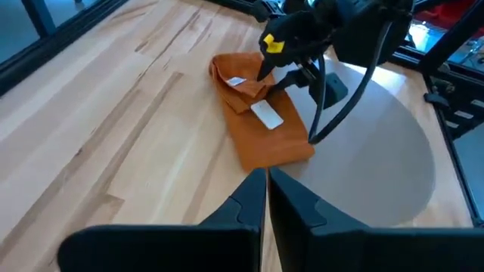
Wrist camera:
the napkin, width
A. 251 mm
B. 118 mm

B.

please estimate depth for the napkin
A. 107 mm
B. 249 mm
C. 380 mm
D. 164 mm

C.

